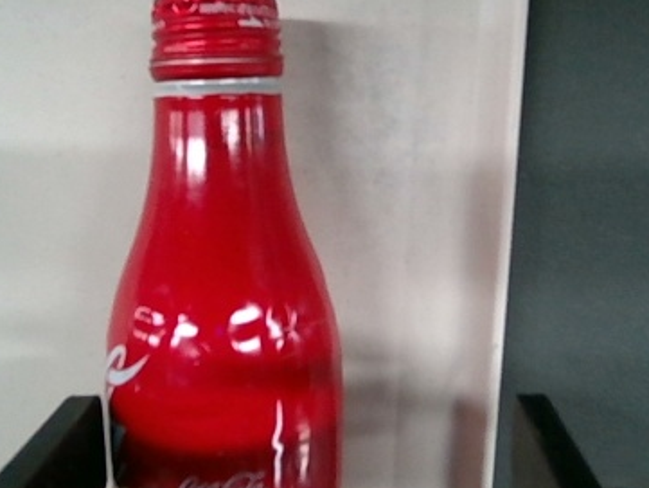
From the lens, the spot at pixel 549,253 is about 192 millimetres away.
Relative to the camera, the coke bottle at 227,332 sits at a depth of 139 millimetres.
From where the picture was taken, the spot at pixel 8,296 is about 192 millimetres away.
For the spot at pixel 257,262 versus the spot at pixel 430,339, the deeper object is the spot at pixel 430,339.
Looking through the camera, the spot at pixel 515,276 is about 193 millimetres away.
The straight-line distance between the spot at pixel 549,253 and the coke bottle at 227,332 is 98 millimetres.
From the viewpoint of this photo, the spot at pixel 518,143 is 183 millimetres away.
